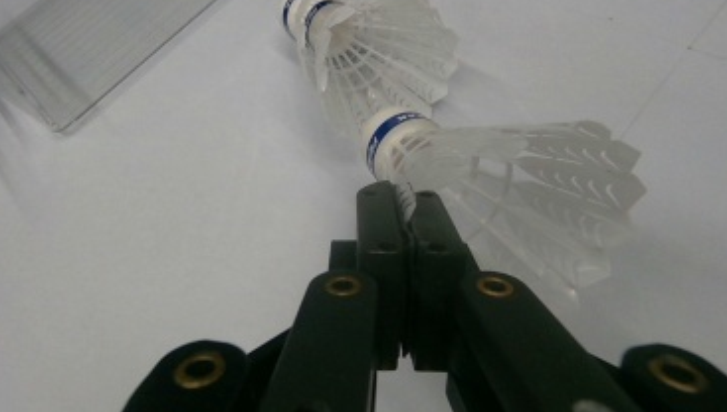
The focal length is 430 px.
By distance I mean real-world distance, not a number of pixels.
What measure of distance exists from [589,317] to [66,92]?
0.31 meters

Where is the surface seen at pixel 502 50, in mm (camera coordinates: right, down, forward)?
(66, -73, 204)

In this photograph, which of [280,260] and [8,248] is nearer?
[280,260]

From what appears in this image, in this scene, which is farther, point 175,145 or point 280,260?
point 175,145

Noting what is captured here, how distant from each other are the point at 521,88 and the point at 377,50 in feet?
0.22

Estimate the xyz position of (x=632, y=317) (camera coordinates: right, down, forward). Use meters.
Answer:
(0.088, 0.036, 0.140)

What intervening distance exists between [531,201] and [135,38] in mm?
271

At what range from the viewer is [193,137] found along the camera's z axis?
0.740 ft

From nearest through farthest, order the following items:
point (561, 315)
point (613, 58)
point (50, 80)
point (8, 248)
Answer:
point (561, 315) < point (613, 58) < point (8, 248) < point (50, 80)

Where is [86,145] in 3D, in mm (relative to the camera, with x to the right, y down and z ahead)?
(-159, -35, 244)

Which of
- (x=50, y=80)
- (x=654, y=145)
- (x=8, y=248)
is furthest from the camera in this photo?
(x=50, y=80)

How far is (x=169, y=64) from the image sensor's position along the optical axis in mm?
259

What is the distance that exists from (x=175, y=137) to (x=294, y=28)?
8.5 centimetres

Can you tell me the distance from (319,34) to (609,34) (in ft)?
0.42

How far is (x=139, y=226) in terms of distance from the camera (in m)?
0.21

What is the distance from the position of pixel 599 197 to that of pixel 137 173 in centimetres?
21.1

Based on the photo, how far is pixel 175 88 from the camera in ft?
0.81

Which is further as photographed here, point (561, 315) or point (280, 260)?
point (280, 260)

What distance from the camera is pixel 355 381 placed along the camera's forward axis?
0.05m

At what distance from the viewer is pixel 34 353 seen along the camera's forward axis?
0.618 feet

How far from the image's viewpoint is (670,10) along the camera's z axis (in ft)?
0.63

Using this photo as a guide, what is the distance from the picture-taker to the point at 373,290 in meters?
0.07

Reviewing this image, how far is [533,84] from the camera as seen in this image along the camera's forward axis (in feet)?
0.63
